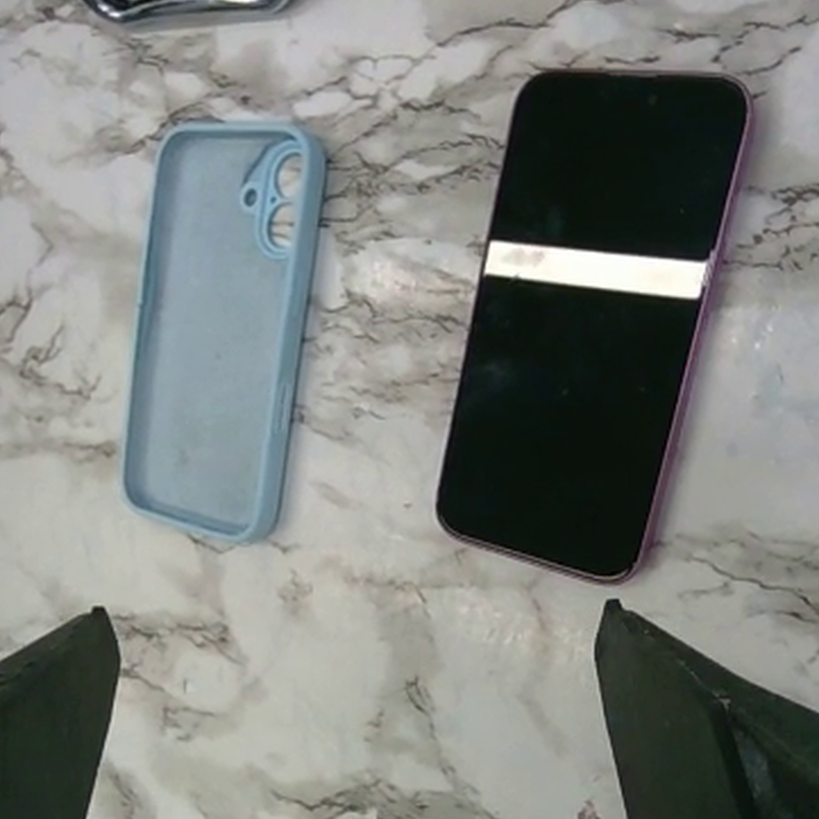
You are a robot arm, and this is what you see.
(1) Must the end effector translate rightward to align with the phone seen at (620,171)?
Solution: yes
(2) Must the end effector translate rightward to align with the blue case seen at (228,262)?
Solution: no
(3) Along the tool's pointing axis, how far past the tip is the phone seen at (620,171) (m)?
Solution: 0.16 m ahead.
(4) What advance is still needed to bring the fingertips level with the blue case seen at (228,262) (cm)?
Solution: 21 cm more.
